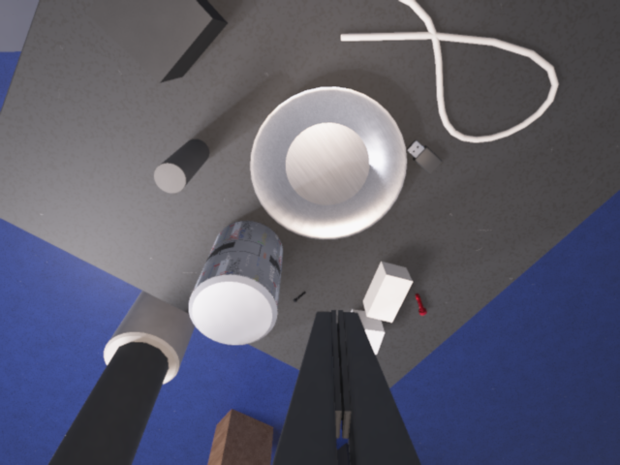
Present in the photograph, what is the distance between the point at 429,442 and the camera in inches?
80.40

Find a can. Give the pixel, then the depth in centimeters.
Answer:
[239,285], 29.4 centimeters

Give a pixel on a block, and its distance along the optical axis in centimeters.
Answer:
(160, 32), 25.7 centimeters

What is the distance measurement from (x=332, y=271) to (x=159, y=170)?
0.219 m

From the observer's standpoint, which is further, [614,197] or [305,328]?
[614,197]

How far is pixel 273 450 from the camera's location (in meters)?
2.050

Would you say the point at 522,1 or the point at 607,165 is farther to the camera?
the point at 607,165

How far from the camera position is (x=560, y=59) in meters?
0.325

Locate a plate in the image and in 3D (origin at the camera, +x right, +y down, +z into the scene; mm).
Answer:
[328, 163], at (18, -67, 359)

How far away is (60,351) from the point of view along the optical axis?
1.691 metres

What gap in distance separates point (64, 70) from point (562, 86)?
443 millimetres

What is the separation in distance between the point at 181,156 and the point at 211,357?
5.285 feet

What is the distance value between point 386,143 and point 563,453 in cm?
261.8

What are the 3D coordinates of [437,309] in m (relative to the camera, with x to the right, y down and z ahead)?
(0.154, 0.093, 0.448)

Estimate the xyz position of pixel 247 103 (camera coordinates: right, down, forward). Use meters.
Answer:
(-0.057, -0.118, 0.336)

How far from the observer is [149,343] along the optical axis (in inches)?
17.20

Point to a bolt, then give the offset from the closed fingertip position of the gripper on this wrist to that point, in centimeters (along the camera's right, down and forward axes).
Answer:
[421,308], offset (12.3, 5.6, 29.8)

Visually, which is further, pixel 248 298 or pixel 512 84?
pixel 512 84

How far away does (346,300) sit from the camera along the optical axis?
439 mm

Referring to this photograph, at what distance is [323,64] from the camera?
32.3cm

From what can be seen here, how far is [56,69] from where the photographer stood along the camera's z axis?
0.321 meters

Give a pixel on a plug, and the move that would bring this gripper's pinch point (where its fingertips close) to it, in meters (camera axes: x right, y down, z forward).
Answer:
(424, 156), offset (0.100, -0.107, 0.213)

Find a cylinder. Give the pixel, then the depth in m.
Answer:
[181,166], 0.283 m
